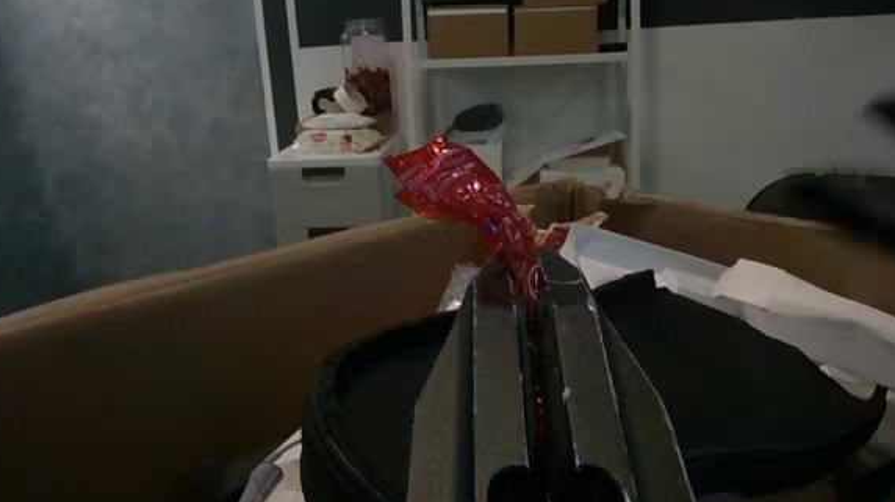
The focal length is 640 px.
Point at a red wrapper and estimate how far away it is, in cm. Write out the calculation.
Pixel: (467, 193)
Opposite edges: (405, 152), (537, 254)
Size in the image = sqrt((537 - 405)**2 + (254 - 152)**2) = 167 px
Real size ~ 2.5 cm
Depth = focal length * real size / size in the image = 640 * 2.5 / 167 = 9.6 cm
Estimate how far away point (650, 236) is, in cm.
44.1
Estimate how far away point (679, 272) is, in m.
0.35
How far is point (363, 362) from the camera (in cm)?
17.0
